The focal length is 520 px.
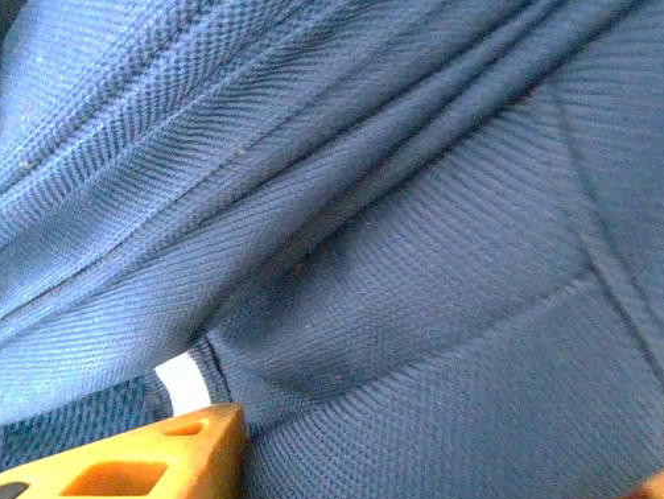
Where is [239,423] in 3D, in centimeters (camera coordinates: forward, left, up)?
(8.3, 1.5, -2.8)

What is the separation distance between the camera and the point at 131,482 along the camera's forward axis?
0.244ft

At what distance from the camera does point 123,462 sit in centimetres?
7.3

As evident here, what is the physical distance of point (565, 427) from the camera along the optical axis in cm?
6.0

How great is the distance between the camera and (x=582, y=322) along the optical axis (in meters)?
0.062

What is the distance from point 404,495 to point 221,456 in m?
0.027

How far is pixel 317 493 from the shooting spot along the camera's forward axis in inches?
2.66

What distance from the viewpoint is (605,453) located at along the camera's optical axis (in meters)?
0.059

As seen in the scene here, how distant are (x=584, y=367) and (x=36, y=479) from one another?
0.070 m

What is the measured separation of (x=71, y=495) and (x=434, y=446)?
0.045 metres

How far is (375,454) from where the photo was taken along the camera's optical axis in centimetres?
6.5

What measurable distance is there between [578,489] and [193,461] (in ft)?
0.160

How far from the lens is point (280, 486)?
0.071 metres

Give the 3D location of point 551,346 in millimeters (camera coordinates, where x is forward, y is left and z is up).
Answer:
(63, -27, -12)

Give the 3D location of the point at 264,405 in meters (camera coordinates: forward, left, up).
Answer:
(0.089, 0.011, -0.027)

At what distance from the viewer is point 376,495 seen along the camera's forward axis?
0.064 m

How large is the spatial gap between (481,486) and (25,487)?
56 mm

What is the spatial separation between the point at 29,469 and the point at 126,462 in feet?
0.038
